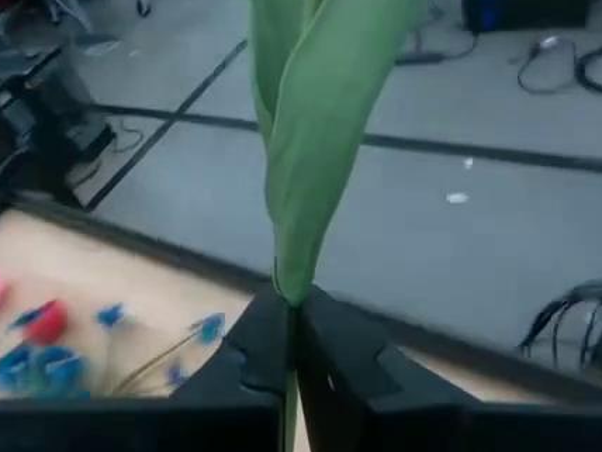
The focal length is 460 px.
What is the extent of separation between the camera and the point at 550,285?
1.297m

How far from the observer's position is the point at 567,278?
4.265 feet

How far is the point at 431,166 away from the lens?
1687mm

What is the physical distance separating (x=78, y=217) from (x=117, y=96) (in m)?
2.280

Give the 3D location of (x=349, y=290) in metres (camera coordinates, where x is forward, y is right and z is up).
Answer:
(1.416, 0.144, -0.197)

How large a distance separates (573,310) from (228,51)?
212.6 cm

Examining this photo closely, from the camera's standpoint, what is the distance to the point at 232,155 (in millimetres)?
1921

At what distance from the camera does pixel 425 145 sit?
1.768m

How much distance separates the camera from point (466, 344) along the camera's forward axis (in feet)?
1.123

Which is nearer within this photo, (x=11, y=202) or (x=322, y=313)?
(x=322, y=313)

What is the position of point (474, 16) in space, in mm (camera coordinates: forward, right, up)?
(2135, 785, 957)

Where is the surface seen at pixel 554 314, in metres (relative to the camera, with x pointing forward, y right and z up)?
(1.234, 0.644, -0.226)

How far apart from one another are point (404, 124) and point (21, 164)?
5.107 feet

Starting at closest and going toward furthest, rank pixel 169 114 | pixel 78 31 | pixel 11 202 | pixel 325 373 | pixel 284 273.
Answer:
pixel 325 373 < pixel 284 273 < pixel 11 202 < pixel 169 114 < pixel 78 31

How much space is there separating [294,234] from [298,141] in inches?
0.78

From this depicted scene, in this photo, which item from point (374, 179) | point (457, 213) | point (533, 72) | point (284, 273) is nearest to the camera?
point (284, 273)

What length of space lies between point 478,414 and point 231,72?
2.545 meters

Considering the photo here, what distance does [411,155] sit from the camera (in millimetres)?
1749

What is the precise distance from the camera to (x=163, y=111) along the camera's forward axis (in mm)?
2295

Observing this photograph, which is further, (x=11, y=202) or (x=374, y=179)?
(x=374, y=179)

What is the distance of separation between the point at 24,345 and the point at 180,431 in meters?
0.430

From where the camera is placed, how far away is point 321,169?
94mm

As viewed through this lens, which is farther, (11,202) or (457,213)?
(457,213)
